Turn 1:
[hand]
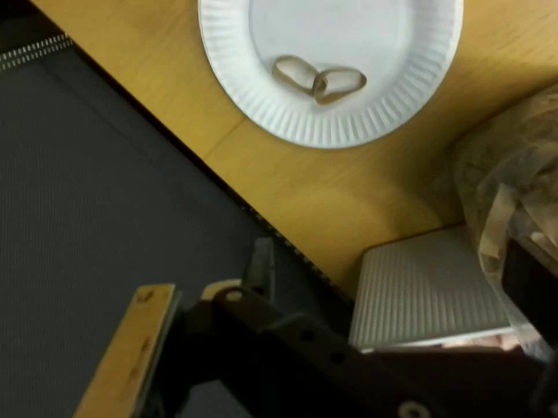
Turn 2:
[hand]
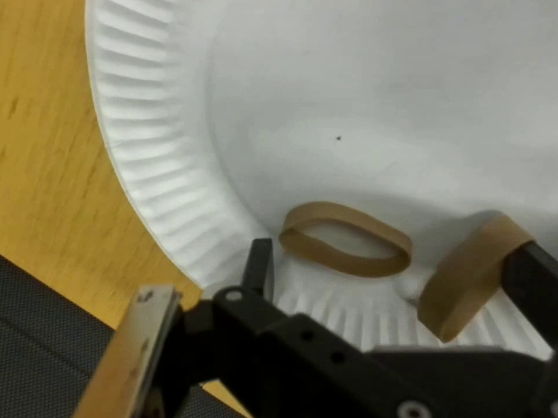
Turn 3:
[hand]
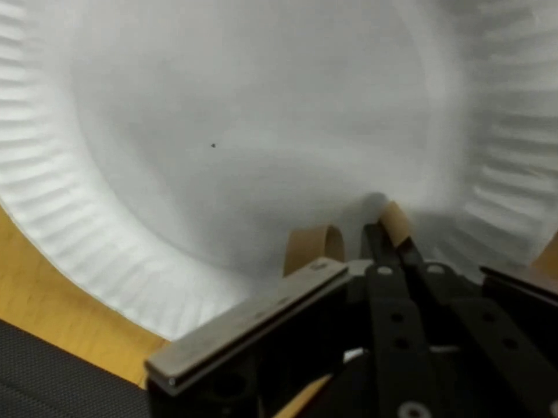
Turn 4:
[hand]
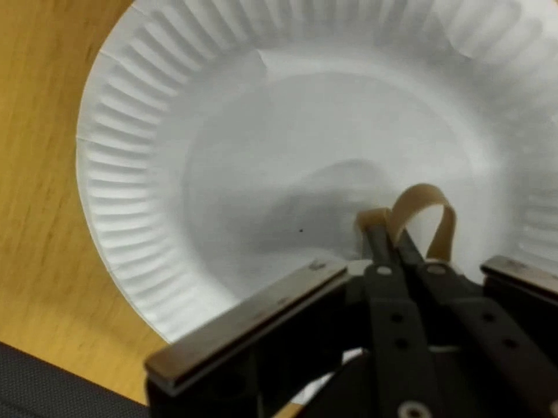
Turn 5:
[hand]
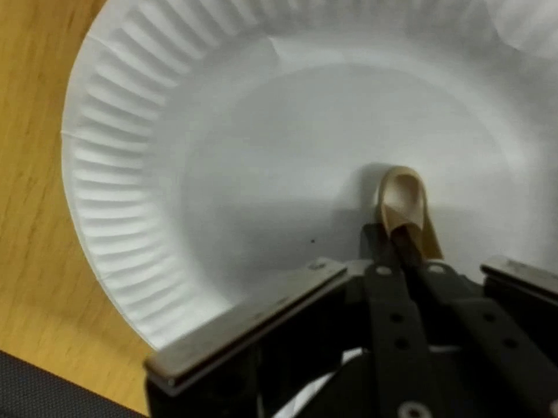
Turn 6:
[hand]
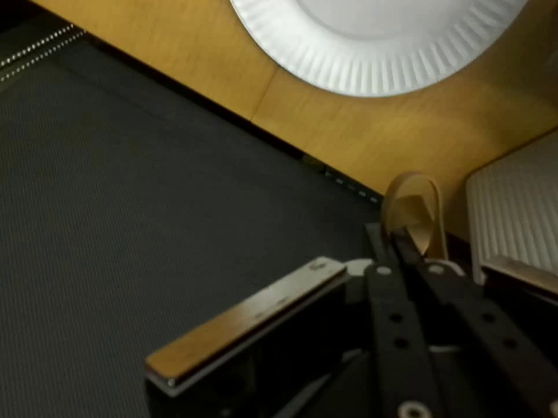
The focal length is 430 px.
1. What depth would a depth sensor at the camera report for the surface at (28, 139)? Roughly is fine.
371 millimeters
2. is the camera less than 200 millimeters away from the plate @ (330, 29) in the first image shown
No
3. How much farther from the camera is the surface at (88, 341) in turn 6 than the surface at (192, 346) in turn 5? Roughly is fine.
204 millimeters
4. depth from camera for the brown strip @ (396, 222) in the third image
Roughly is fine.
154 millimeters
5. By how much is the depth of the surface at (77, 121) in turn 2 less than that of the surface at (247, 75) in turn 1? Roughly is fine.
210 millimeters
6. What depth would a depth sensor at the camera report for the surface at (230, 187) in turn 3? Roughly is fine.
178 millimeters
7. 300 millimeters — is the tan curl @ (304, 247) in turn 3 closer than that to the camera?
Yes
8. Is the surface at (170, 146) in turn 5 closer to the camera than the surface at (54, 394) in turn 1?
Yes
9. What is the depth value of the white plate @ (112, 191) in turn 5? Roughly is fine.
185 millimeters
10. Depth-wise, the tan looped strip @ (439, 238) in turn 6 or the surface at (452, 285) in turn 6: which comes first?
The surface at (452, 285) in turn 6
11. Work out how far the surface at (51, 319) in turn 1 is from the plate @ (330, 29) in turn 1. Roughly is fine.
335 millimeters
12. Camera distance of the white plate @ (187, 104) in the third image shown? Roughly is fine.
165 millimeters
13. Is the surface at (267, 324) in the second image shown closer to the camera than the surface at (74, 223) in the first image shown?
Yes
